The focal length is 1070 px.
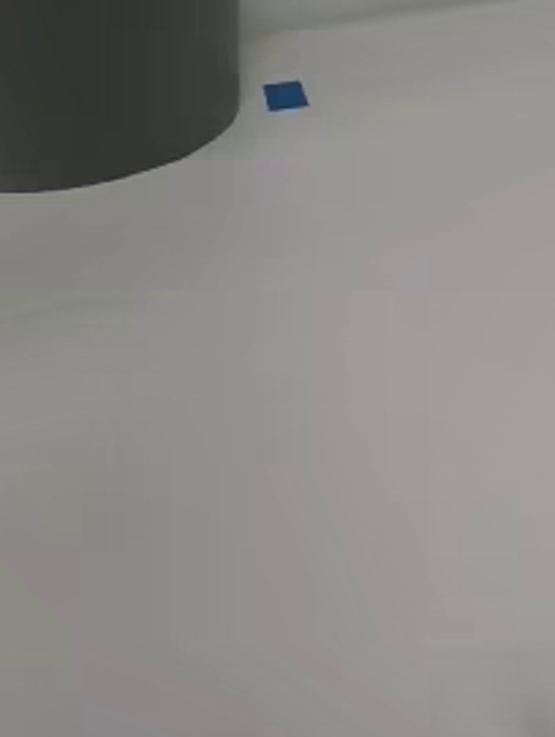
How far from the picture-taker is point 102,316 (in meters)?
0.353

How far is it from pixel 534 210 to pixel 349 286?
0.081 meters

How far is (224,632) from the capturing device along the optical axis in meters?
0.237

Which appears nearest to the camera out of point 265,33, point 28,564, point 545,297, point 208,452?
point 28,564

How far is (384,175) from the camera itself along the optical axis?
425mm

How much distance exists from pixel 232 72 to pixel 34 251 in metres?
0.141

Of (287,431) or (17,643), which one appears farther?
(287,431)

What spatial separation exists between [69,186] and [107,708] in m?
0.272

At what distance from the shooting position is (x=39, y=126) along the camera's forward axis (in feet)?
1.403

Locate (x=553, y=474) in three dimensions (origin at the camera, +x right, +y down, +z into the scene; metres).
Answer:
(0.068, 0.026, 0.270)

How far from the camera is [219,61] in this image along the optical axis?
46.3 centimetres

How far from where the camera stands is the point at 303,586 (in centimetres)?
24.6

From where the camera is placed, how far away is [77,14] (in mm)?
403

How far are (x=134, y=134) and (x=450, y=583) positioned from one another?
26.5 centimetres

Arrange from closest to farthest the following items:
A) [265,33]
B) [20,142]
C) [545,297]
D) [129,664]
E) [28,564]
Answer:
[129,664] < [28,564] < [545,297] < [20,142] < [265,33]

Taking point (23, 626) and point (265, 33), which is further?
point (265, 33)

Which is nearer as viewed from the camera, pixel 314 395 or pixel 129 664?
pixel 129 664

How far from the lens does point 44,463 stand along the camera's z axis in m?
0.290

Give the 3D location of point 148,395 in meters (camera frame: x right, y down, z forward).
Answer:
(-0.038, 0.008, 0.313)

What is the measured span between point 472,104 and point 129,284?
199mm

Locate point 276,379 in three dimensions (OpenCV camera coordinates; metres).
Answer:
(-0.001, 0.003, 0.314)

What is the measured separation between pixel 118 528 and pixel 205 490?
0.024m

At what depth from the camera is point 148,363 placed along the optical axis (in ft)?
1.074
